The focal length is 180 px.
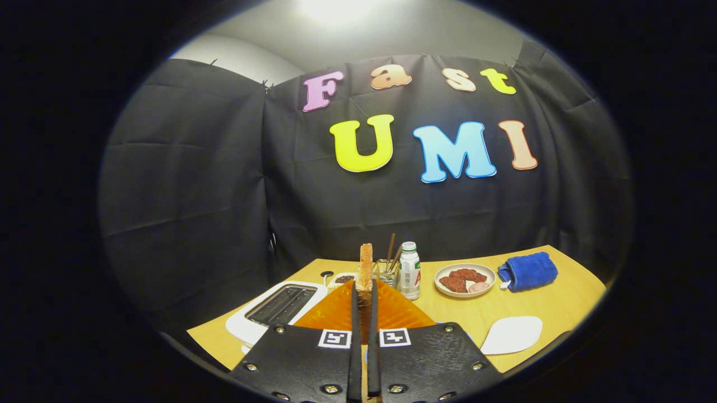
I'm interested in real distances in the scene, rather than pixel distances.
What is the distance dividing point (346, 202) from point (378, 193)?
166 mm

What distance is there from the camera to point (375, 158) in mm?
848

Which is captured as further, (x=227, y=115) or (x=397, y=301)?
(x=227, y=115)

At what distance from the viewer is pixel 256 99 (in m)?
0.844

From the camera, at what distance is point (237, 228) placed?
2.566 feet

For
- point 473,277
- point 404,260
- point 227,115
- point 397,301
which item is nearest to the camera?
point 397,301

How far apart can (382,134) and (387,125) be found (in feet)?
0.210

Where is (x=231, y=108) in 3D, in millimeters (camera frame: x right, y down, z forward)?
(-761, -663, 683)

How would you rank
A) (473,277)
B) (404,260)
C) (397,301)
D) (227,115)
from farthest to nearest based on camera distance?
(227,115) > (473,277) > (404,260) > (397,301)

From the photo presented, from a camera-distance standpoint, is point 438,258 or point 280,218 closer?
point 438,258

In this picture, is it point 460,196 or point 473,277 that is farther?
point 460,196

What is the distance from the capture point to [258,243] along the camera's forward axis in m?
0.904

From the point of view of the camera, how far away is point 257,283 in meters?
0.834

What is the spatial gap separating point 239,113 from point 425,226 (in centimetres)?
125.3

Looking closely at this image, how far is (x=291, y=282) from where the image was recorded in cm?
35.0

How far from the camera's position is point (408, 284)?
1.490ft

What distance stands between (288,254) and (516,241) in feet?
4.192

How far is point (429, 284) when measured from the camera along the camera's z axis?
546 mm

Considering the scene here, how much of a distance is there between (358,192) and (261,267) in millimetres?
742

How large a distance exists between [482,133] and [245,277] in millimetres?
1491

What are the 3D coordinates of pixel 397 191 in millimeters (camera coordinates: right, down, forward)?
(156, -92, 826)

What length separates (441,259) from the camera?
789mm

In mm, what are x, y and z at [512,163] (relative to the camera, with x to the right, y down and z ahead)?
(740, -256, 660)
